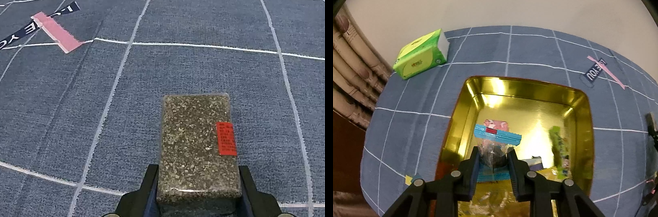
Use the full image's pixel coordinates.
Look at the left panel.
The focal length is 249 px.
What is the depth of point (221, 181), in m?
0.102
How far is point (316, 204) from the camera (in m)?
0.118
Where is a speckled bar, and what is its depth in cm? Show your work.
Location: (198, 151)
Edge pixels: (160, 159), (236, 156)
Apparent size = √((236 - 160)² + (159 - 156)²) = 76 px
True size ≈ 3.4 cm
Depth = focal length × true size / apparent size = 249 × 3.4 / 76 = 11.1 cm
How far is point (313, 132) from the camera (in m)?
0.147
